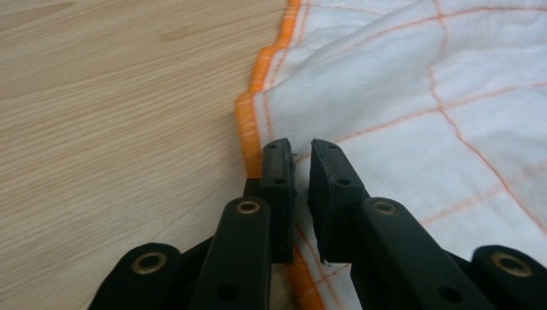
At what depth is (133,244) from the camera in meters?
0.102

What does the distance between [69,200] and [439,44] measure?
0.643 ft

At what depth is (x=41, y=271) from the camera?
0.097 metres

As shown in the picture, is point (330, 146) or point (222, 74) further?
point (222, 74)

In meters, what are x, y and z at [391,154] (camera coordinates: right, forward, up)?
(0.046, 0.109, 0.000)

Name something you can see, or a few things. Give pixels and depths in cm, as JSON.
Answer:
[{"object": "cloth", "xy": [399, 83], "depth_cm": 13.4}]

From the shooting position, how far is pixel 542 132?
0.120m

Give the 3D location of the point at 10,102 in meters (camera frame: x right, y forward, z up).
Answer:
(-0.121, 0.129, 0.024)

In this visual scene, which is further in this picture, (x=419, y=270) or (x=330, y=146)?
(x=330, y=146)

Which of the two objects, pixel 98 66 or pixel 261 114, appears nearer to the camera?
pixel 261 114

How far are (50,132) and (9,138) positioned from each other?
0.054ft

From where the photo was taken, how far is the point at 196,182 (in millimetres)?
113

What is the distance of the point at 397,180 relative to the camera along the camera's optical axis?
10.2 centimetres

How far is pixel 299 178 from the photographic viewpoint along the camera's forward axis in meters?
0.102

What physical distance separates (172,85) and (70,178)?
0.194ft

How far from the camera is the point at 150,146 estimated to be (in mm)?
120

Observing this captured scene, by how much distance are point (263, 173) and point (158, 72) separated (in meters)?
0.092

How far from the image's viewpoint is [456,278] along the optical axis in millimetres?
50
